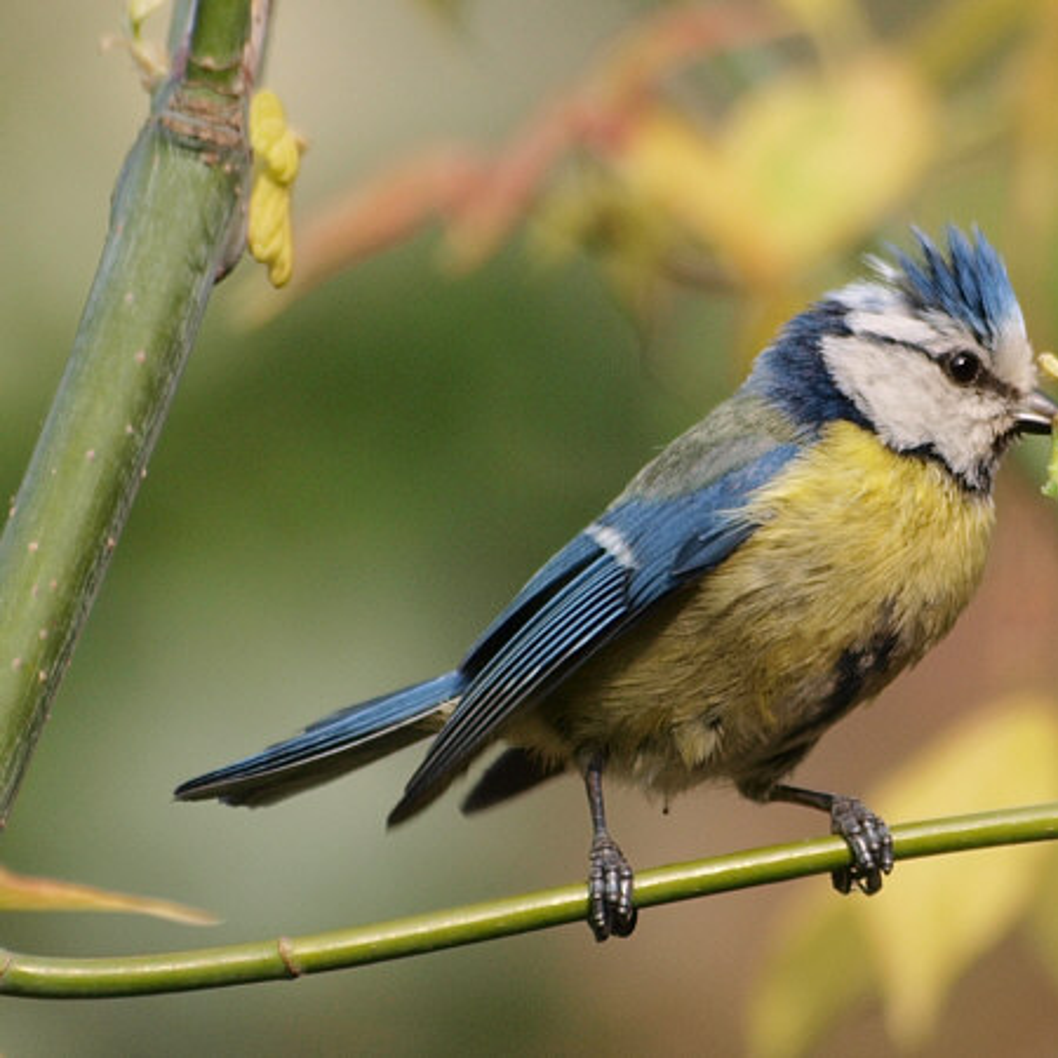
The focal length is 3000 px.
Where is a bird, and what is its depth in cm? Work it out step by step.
Location: (734, 579)
Opposite edges: (248, 805), (1030, 346)
Apparent span = √((1030 - 248)² + (805 - 346)²) = 907 px
True span ≈ 10.8 cm
Depth = focal length · true span / apparent span = 3000 · 10.8 / 907 = 35.7 cm
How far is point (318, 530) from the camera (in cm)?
40.7
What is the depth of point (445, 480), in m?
0.423
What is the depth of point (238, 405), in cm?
39.9
